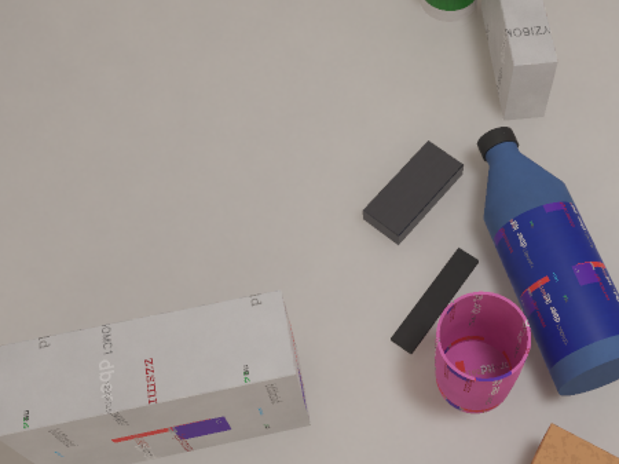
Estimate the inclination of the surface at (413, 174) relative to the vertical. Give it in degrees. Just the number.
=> 90
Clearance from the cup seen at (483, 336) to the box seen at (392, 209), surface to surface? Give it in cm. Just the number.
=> 8.8
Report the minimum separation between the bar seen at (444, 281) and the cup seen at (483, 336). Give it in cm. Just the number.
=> 1.8
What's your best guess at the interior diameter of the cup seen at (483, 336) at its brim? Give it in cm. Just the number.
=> 5.7
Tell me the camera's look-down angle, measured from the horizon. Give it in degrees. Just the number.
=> 64
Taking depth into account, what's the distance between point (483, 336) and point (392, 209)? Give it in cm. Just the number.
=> 12.0
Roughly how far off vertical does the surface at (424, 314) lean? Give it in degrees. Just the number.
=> 90
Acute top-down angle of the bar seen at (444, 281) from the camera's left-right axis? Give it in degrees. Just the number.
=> 52
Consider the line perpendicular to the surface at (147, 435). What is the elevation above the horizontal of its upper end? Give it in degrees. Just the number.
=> 0
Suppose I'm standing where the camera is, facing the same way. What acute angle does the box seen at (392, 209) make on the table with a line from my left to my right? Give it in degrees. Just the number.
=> 48
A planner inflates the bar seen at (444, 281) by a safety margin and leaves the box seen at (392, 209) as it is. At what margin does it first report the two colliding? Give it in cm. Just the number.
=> 3.8
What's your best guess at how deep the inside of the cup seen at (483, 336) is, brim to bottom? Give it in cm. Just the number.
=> 8.3
